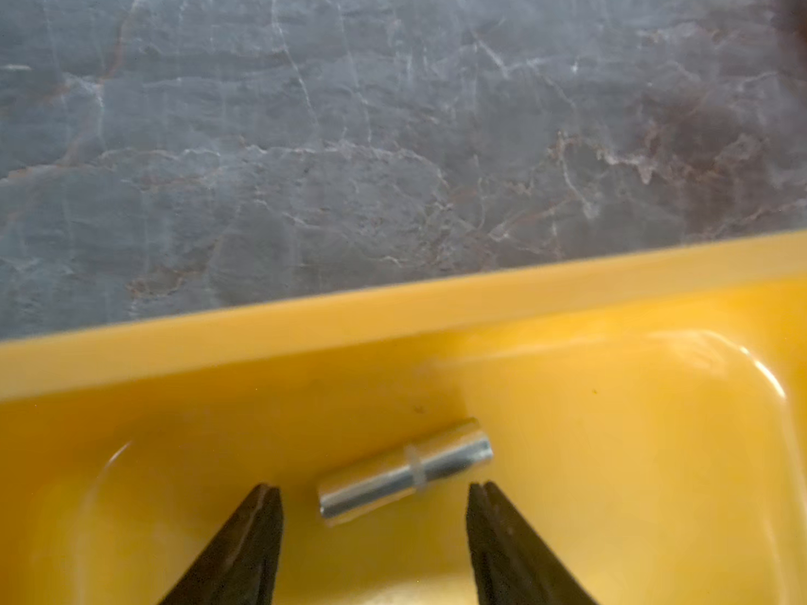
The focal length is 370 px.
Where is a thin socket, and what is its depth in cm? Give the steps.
Position in the image: (385, 477)
Edges: (320, 505), (486, 435)
Size in the image = √((486 - 320)² + (505 - 435)²) = 180 px
Actual size ≈ 4.7 cm
Distance from the camera = focal length × actual size / size in the image = 370 × 4.7 / 180 = 9.7 cm
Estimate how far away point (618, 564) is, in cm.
10.9
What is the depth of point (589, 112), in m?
0.126
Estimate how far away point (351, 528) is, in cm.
9.9
